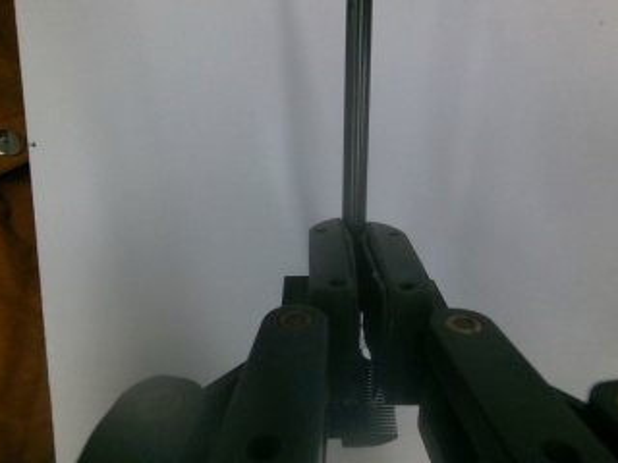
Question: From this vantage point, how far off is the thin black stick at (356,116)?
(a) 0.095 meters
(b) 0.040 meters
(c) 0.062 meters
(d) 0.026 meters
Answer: a

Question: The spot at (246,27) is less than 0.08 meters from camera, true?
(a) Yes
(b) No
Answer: b

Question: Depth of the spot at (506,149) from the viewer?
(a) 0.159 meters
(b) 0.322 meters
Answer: a

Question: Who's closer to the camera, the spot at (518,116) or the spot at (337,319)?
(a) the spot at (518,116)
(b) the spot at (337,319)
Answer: b

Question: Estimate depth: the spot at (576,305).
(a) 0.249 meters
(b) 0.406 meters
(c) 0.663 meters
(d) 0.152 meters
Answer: d

